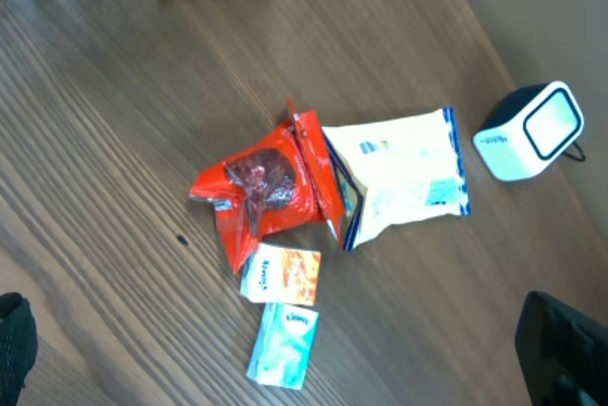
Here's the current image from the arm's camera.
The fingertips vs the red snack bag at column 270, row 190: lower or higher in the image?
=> Lower.
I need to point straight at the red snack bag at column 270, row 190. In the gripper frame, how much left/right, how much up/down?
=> Left: 0.5 cm and down: 15.4 cm.
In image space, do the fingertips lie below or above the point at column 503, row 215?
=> Below.
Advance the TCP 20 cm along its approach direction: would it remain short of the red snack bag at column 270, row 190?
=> Yep.
